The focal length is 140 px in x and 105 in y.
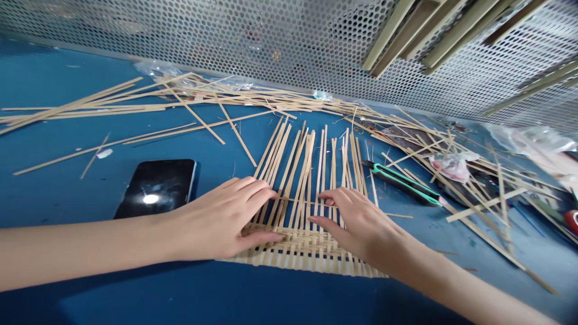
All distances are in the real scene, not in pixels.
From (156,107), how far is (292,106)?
0.29 m

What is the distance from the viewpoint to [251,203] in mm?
160

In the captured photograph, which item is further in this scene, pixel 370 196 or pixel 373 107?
pixel 373 107

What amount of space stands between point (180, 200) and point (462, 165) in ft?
1.81

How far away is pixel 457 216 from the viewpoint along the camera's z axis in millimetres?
254

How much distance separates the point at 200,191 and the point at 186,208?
70 millimetres

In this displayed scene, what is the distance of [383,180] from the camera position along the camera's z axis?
0.911ft

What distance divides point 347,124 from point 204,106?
345 mm

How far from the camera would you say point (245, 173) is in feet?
0.78

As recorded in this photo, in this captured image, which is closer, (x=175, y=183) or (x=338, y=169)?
(x=175, y=183)

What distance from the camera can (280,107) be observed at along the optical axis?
360mm

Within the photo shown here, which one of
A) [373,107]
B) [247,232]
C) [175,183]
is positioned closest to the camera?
[247,232]

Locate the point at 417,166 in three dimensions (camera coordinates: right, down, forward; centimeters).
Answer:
(28.7, 1.4, 32.3)

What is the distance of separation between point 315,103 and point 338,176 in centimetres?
29.0

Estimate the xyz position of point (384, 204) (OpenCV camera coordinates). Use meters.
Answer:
(0.163, 0.099, 0.248)

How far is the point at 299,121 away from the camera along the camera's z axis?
342 mm

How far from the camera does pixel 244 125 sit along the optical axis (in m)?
0.31

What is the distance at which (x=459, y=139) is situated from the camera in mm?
432

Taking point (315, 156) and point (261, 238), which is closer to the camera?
point (261, 238)

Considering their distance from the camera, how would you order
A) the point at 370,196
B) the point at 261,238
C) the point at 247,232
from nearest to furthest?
the point at 261,238 < the point at 247,232 < the point at 370,196

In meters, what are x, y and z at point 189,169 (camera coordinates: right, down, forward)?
(-0.156, 0.015, 0.217)

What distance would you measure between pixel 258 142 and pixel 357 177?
0.21 metres

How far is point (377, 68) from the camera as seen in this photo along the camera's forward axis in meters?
0.35
